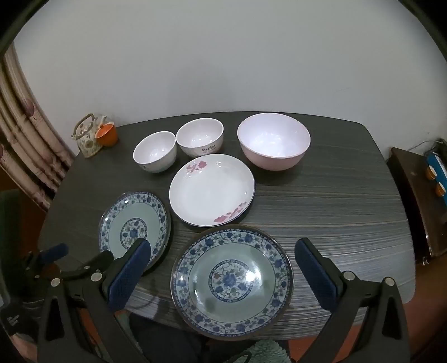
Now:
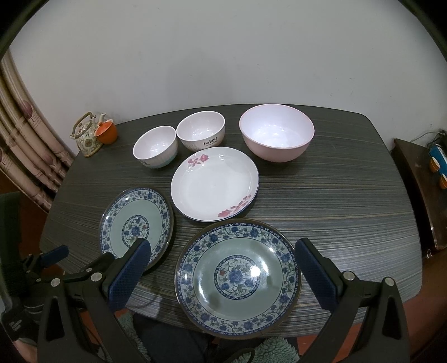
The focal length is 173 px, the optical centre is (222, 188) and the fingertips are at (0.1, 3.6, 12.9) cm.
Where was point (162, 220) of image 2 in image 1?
[160, 223]
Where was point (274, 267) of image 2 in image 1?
[267, 272]
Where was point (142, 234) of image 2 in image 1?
[140, 237]
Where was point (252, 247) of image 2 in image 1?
[246, 252]
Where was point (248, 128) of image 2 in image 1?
[245, 136]
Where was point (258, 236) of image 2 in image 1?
[252, 242]
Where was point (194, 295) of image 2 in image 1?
[189, 297]
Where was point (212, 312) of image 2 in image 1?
[206, 313]
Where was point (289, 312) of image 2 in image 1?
[280, 316]
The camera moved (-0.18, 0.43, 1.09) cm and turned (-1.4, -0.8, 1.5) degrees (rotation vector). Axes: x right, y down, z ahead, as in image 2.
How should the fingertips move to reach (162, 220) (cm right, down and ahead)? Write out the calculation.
In image 1: (160, 223)
Lens distortion: small
With the camera's turn undone = (160, 223) rotated by (1.4, 0.8, -1.5) degrees = (164, 220)
Shift in x = 164 - 162 = 2 px, too small to triangulate
Estimated depth ~ 30.4 cm
Right of the camera ~ -11.0 cm
Down from the camera ~ 5.9 cm
From the fingertips = (right, down, depth) - fingertips = (-11.0, 5.9, 30.4) - (0.1, 3.6, 12.9) = (-11.1, 2.3, 17.5) cm
Between the fingers? no
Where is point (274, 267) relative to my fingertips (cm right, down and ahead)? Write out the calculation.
In image 1: (267, 272)
Lens distortion: too large to triangulate
Estimated depth ~ 23.3 cm
Right of the camera ~ 7.9 cm
Down from the camera ~ 12.0 cm
From the fingertips = (right, down, depth) - fingertips = (7.9, 12.0, 23.3) - (0.1, 3.6, 12.9) = (7.8, 8.4, 10.4) cm
Between the fingers? no
